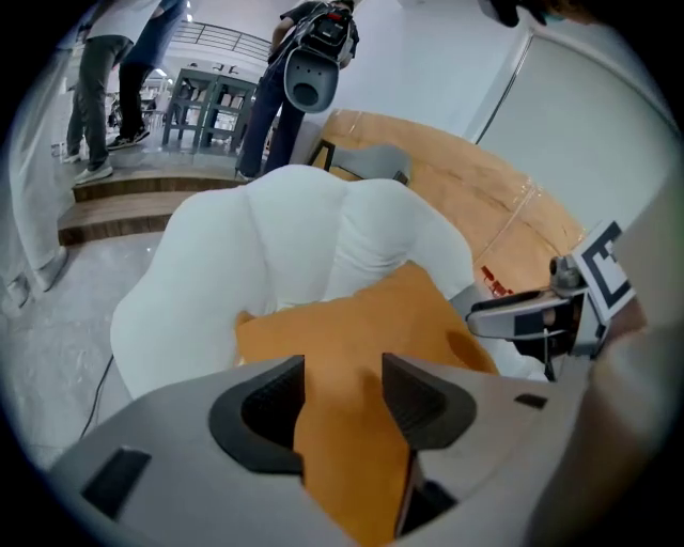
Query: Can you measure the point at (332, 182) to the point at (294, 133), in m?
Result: Around 1.004 m, point to point.
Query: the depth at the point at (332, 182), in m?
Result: It's about 0.363 m away.
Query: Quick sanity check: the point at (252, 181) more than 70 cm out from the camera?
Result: yes
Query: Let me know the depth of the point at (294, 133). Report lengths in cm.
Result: I'd estimate 90.9 cm.
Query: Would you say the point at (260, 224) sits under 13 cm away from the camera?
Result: no
